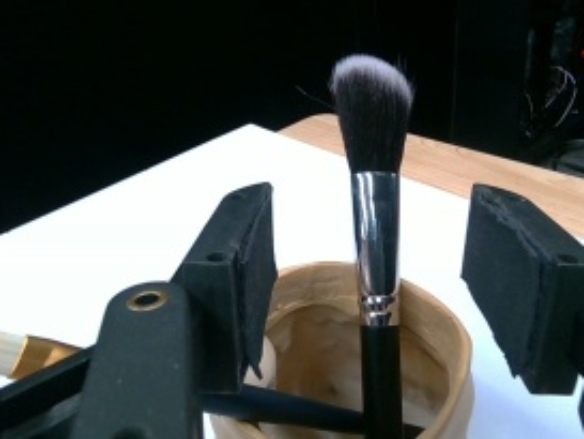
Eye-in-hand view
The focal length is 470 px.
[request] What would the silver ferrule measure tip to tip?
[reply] The longest side of the silver ferrule is approximately 4.2 cm.
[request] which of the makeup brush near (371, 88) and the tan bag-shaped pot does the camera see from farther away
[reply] Between the makeup brush near (371, 88) and the tan bag-shaped pot, the more distant from the lens is the tan bag-shaped pot.
